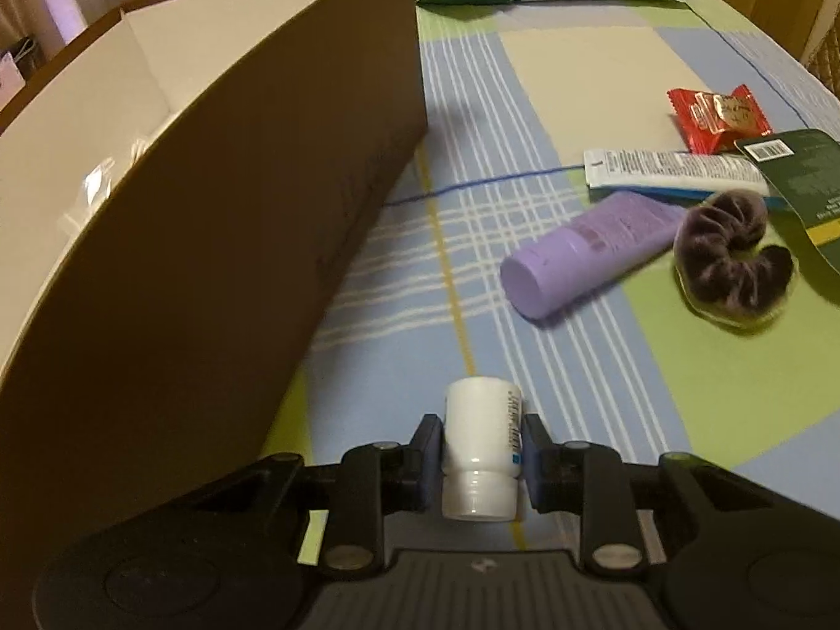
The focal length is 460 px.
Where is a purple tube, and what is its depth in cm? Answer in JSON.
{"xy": [586, 247], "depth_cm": 18.3}
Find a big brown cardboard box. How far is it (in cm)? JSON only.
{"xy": [216, 242], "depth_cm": 11.9}
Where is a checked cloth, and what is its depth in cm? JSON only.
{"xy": [739, 414], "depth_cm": 17.1}
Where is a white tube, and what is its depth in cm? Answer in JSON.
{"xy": [671, 167], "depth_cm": 22.1}
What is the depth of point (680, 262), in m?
0.188
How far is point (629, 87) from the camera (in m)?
0.286
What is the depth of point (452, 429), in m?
0.143
